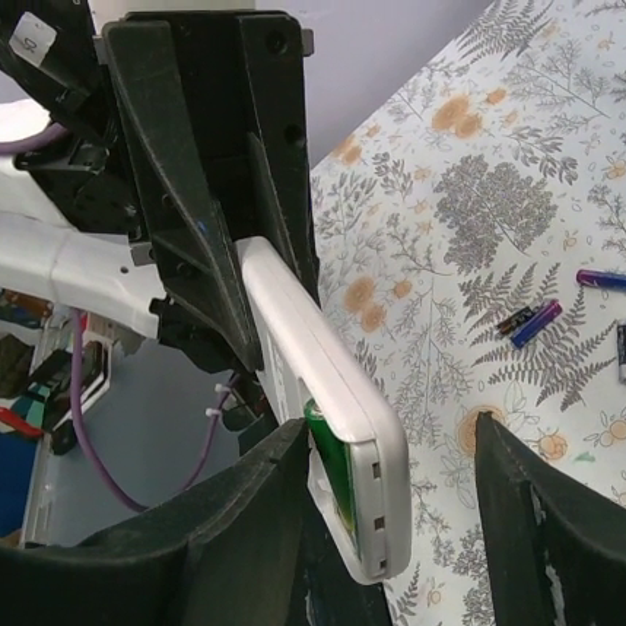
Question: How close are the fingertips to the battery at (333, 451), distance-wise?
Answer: About 1.9 cm.

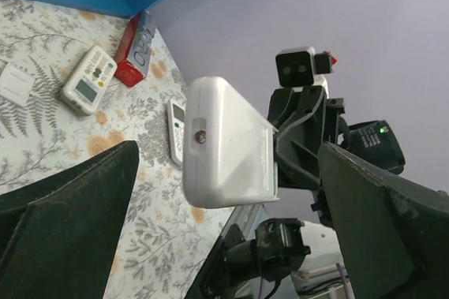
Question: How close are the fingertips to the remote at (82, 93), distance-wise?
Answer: About 32.3 cm.

